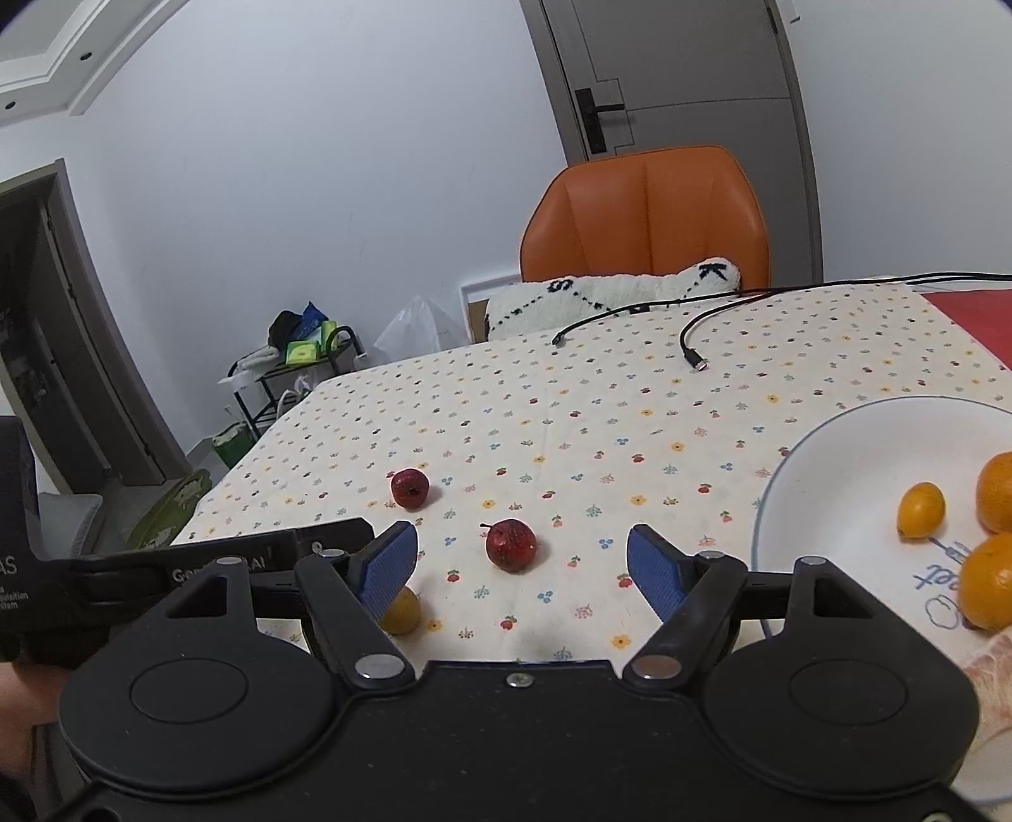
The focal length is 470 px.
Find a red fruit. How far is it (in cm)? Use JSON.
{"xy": [510, 545], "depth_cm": 22.3}
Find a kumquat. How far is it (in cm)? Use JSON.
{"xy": [920, 509], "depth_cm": 14.8}
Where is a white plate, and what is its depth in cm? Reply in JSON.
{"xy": [822, 500], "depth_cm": 17.8}
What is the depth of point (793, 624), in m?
0.062
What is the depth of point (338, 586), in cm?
7.8
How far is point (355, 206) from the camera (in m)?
1.604
